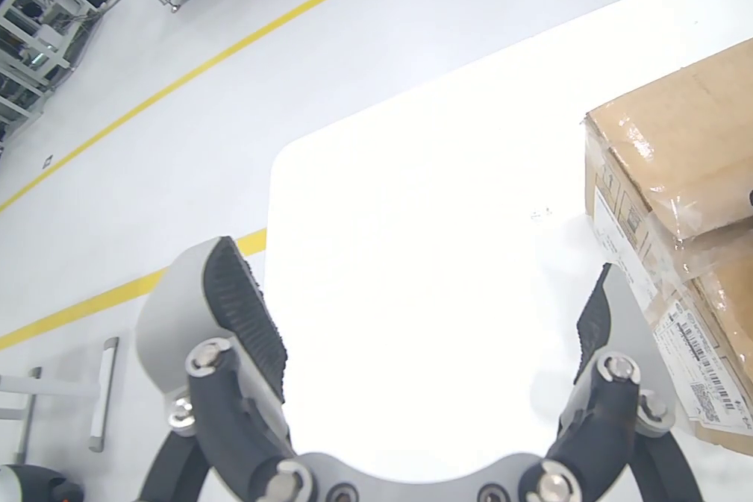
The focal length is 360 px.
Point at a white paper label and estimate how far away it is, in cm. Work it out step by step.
Pixel: (708, 393)
Endpoints: (666, 312), (728, 431)
Apparent size = sqrt((728 - 666)**2 + (431 - 312)**2) = 134 px
True size ~ 8.2 cm
Depth = focal length * true size / apparent size = 360 * 8.2 / 134 = 22.0 cm
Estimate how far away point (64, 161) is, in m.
2.471
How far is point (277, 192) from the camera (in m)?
0.596
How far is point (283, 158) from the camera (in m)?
0.622
